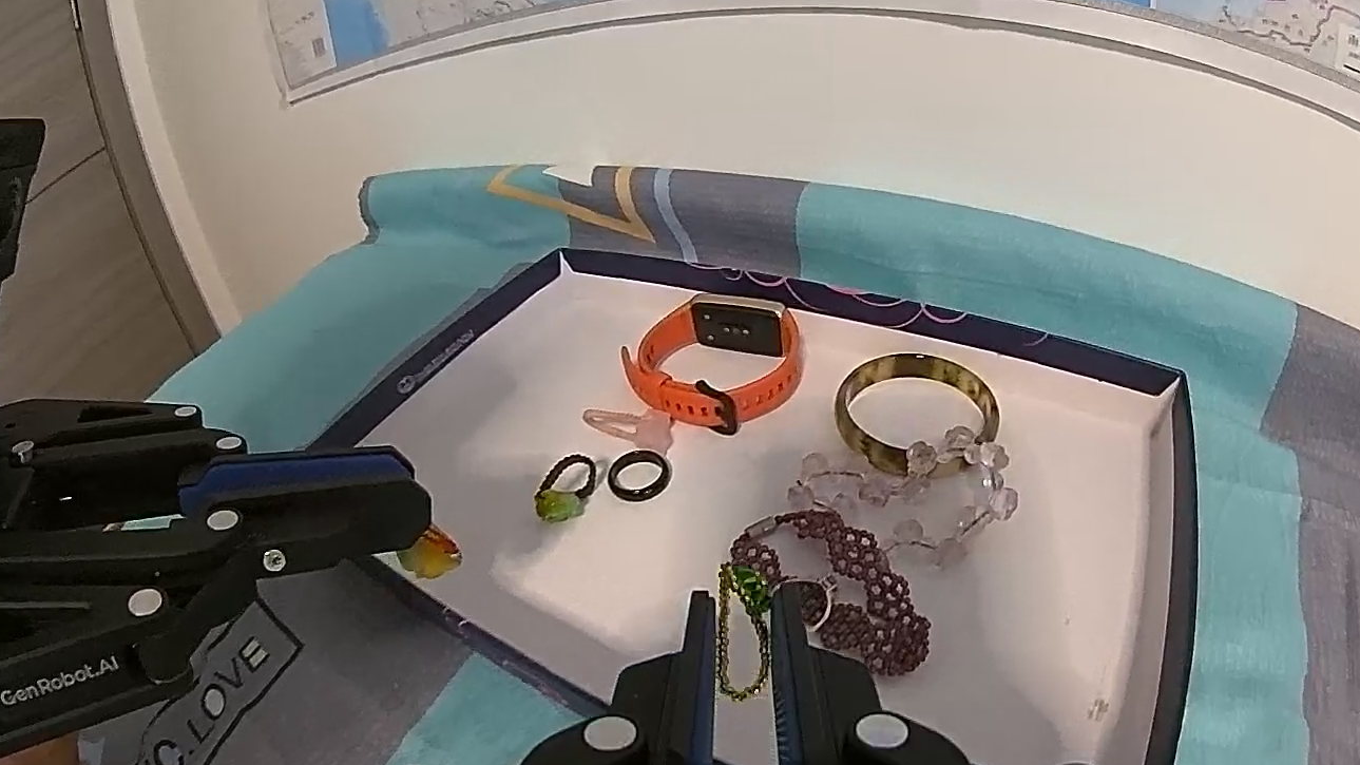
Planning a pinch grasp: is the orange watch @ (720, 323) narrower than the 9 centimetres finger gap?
yep
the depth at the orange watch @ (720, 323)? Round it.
0.27 metres
